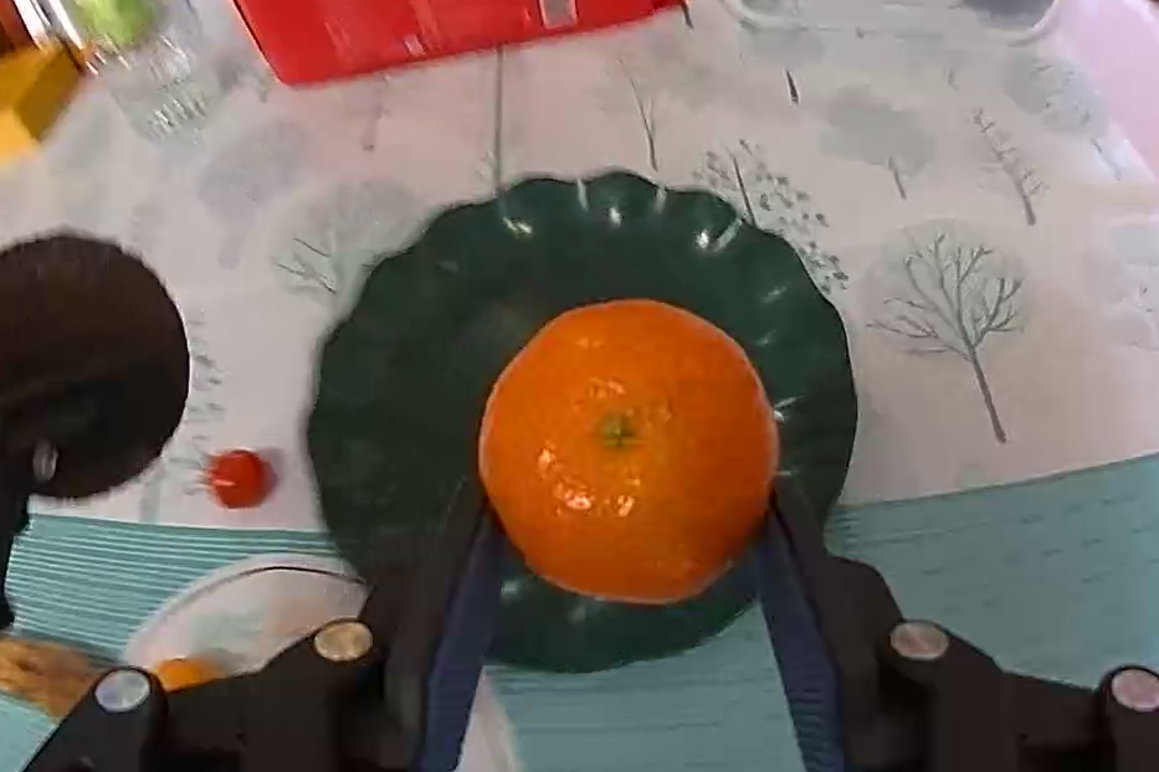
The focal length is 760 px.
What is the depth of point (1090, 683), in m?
0.245
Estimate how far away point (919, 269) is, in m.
0.369
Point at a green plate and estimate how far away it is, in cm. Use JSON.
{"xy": [441, 314], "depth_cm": 35.9}
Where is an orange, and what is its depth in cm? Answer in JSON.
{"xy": [627, 432], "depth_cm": 10.3}
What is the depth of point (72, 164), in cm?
48.1
